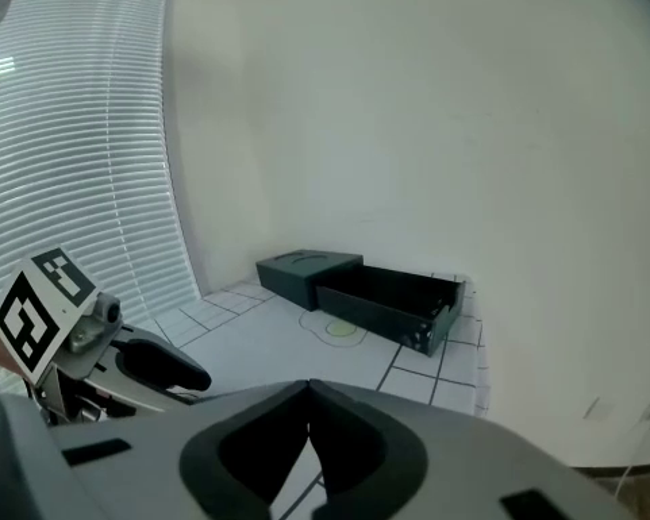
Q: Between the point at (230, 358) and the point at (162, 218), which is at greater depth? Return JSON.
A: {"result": "point at (162, 218)"}
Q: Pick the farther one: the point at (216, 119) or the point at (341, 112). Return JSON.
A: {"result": "point at (216, 119)"}
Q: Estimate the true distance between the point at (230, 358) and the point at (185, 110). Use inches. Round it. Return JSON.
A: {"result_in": 26}
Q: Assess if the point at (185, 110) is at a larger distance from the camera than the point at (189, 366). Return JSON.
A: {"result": true}
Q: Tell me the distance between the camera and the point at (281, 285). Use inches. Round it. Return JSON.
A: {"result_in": 16}
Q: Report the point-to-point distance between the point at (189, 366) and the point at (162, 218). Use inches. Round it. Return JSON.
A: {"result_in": 18}
